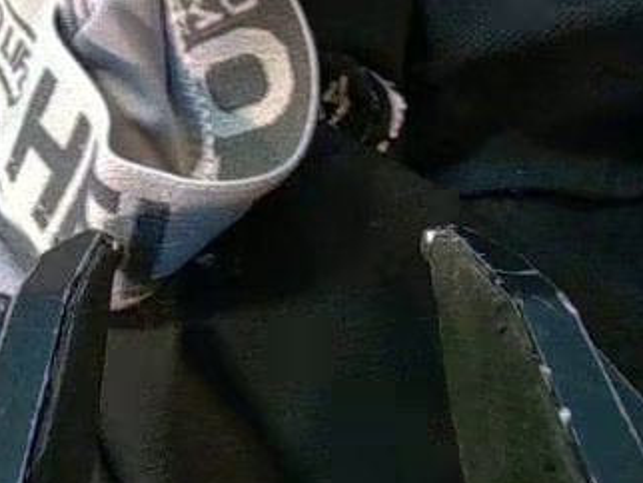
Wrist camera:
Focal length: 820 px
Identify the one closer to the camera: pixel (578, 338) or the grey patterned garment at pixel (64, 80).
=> pixel (578, 338)
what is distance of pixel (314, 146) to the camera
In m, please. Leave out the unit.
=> 0.130
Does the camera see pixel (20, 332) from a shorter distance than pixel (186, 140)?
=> Yes.
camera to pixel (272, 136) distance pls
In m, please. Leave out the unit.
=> 0.110
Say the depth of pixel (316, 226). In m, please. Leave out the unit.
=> 0.126
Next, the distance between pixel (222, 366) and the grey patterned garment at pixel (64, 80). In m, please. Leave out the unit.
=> 0.048
